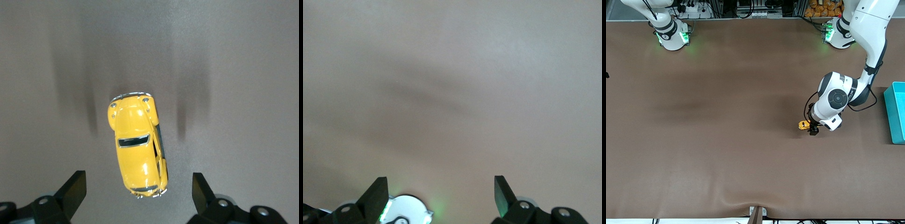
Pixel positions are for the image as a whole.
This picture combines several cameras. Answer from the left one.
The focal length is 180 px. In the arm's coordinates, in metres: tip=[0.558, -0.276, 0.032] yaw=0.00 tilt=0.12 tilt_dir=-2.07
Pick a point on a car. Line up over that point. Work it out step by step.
Car: at (138, 146)
Where the gripper would land: (140, 179)
Offset right in the image ≈ -0.001 m
Offset up in the image ≈ 0.033 m
Image right, in the arm's axes = (cos(yaw), sin(yaw)) = (cos(0.00), sin(0.00)) = (1.000, 0.000)
Image up, in the arm's axes = (-sin(yaw), cos(yaw)) = (0.000, 1.000)
Move = offset right · image right + offset up · image up = -0.001 · (1.000, 0.000) + 0.033 · (0.000, 1.000) = (-0.001, 0.033) m
New position = tip + move = (0.558, -0.276) + (-0.001, 0.033) = (0.557, -0.243) m
Length of the move = √((-0.001)² + 0.033²) = 0.033 m
Lined up before moving (within 0.02 m)? 0.033 ≥ 0.02, so no
